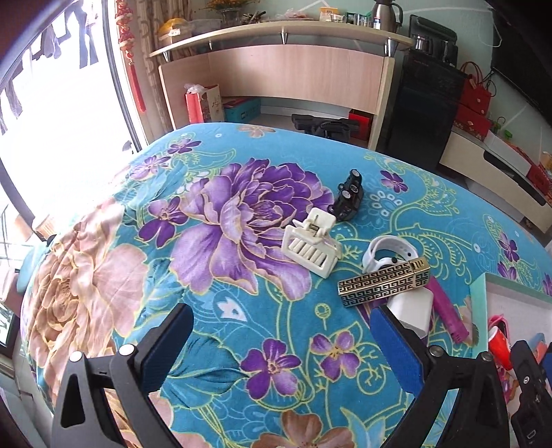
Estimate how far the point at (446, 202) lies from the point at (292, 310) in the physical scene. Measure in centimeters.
Around 28.0 centimetres
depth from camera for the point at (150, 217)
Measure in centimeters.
Around 22.9 centimetres
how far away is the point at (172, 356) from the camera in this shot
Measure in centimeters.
Around 7.8 centimetres
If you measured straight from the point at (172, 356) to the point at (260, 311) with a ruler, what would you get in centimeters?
Around 9.8 centimetres
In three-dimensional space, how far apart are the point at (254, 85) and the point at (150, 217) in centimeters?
Around 142.4 centimetres
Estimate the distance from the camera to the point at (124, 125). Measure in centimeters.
Around 103.7 centimetres
